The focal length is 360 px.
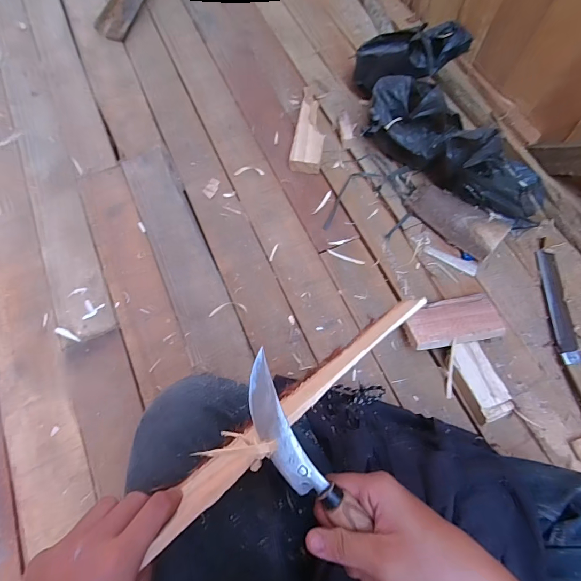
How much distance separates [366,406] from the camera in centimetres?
48.8

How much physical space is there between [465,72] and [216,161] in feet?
1.872

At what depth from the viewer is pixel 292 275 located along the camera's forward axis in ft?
2.122

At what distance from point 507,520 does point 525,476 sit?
5.9 centimetres

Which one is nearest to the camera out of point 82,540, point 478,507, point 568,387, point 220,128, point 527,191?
point 82,540

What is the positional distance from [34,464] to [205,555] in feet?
1.184

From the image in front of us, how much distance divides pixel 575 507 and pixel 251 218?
0.600 metres

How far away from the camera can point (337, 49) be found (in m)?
0.869

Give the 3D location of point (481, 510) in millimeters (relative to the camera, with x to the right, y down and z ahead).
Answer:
(186, 214, 355)

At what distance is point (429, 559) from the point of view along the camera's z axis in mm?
242

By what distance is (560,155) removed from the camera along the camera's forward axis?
65.6 cm

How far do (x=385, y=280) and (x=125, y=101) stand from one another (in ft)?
2.243

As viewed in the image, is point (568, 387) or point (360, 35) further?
point (360, 35)

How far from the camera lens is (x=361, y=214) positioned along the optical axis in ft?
2.278

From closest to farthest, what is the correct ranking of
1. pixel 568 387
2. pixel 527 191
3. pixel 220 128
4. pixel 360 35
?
pixel 568 387 < pixel 527 191 < pixel 220 128 < pixel 360 35

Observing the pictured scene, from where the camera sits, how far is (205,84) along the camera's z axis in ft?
2.718

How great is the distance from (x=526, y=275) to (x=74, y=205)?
2.761 ft

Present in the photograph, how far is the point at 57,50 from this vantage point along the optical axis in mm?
848

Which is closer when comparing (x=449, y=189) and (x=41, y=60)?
(x=449, y=189)

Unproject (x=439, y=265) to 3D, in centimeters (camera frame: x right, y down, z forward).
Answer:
(26.6, -4.5, 65.3)

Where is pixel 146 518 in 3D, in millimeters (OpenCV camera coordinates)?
(-98, 154, 247)

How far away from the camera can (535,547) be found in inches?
13.29

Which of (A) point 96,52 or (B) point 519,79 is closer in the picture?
(B) point 519,79
